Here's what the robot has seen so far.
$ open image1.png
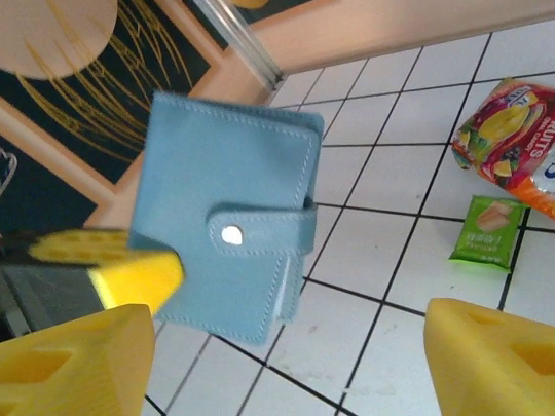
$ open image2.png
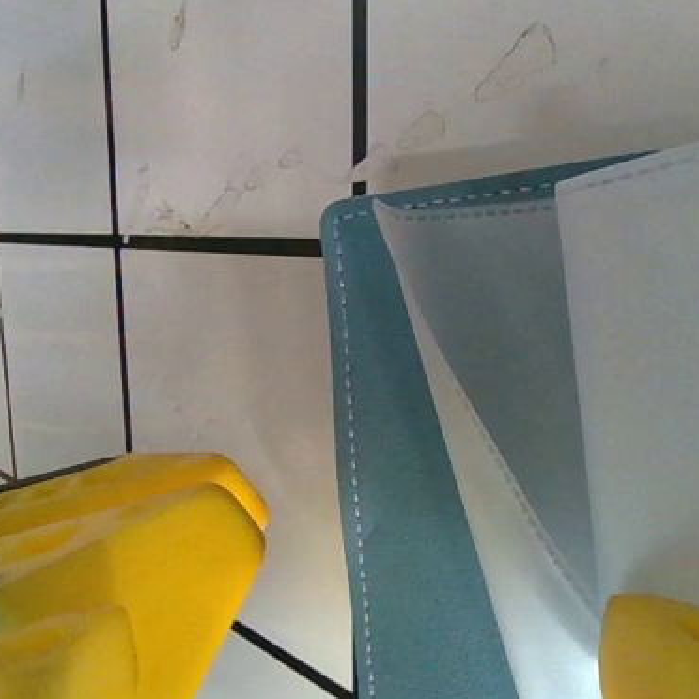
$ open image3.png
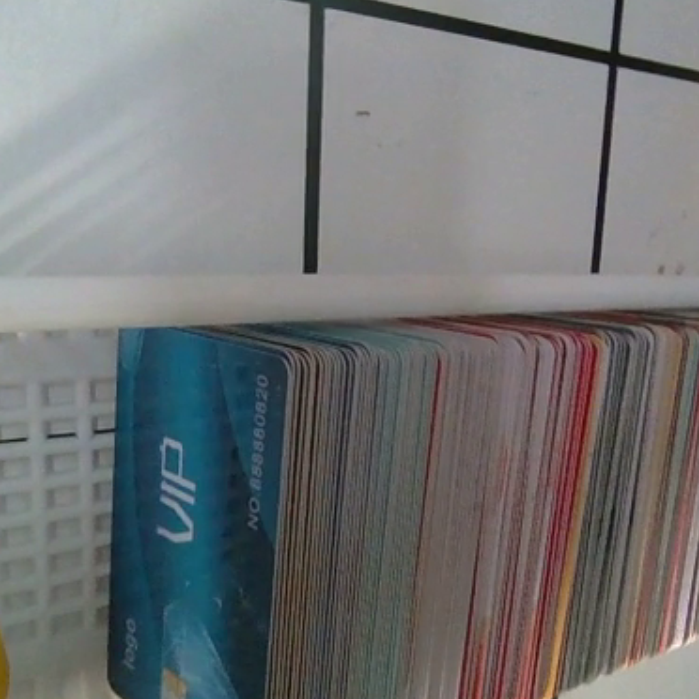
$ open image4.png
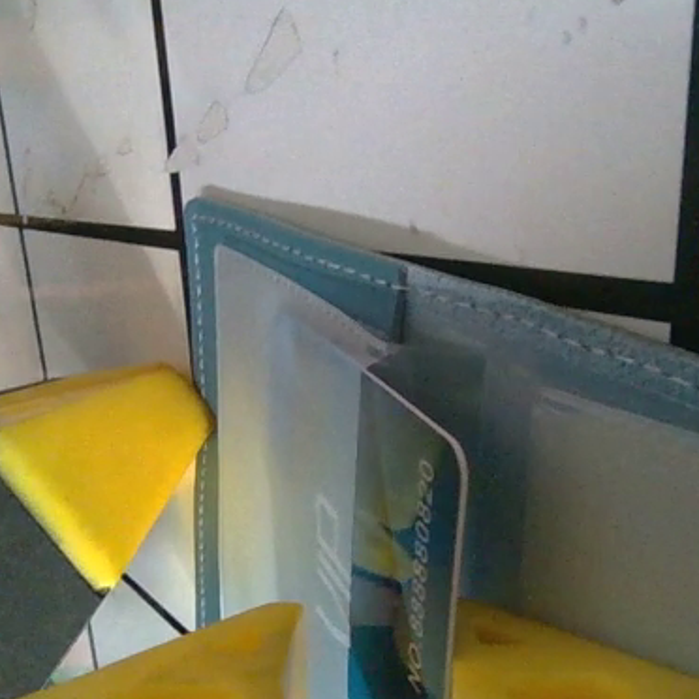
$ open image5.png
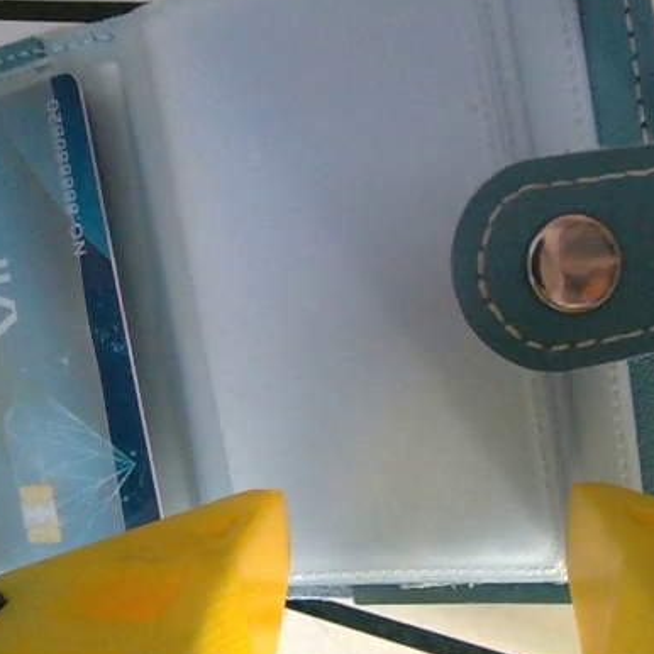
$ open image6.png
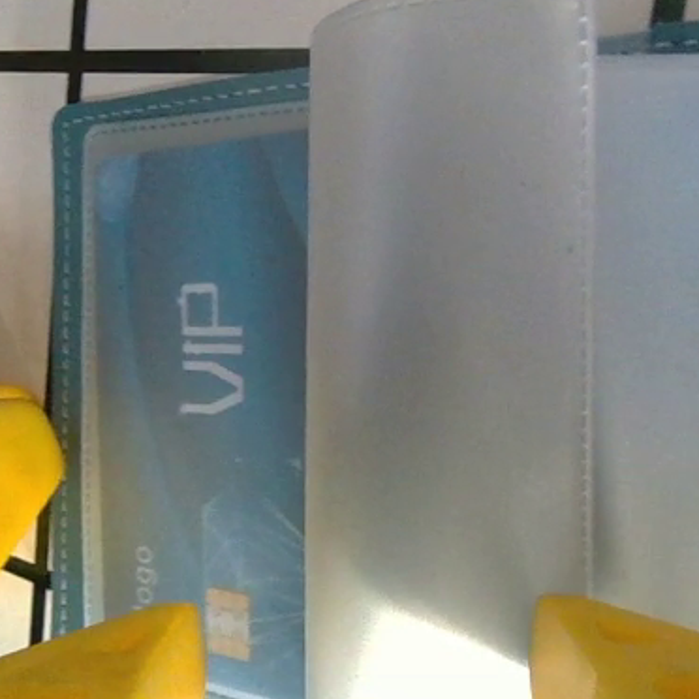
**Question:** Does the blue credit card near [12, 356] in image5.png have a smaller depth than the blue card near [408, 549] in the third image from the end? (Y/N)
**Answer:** N

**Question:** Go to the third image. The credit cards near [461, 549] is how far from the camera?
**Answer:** around 14.4 centimeters

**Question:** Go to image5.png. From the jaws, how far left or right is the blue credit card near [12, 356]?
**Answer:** left by 7.4 centimeters

